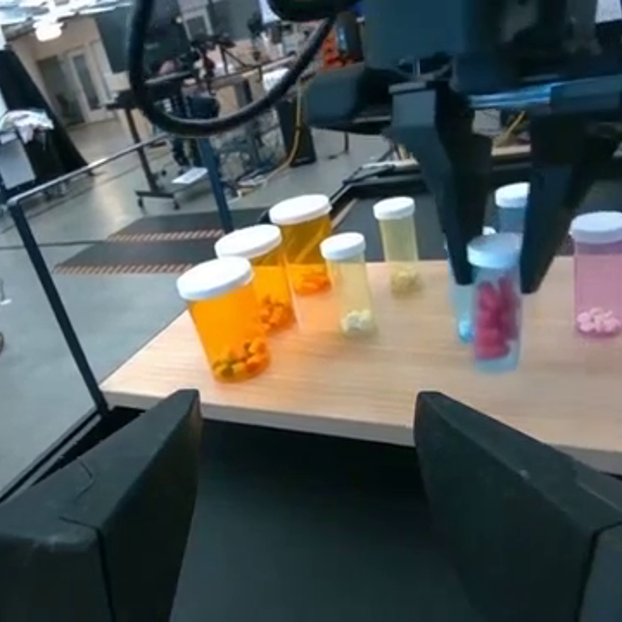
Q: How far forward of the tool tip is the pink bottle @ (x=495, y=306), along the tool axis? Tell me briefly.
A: About 14.6 cm.
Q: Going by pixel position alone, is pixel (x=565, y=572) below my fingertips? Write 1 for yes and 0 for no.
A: 1.
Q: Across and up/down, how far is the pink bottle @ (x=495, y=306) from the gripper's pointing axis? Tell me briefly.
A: Move 9.8 cm right and 2.8 cm down.
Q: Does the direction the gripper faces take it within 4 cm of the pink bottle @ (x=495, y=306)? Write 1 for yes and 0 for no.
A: 0
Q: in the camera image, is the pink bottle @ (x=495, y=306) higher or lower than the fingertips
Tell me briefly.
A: In the camera image, the pink bottle @ (x=495, y=306) appears higher than the fingertips.
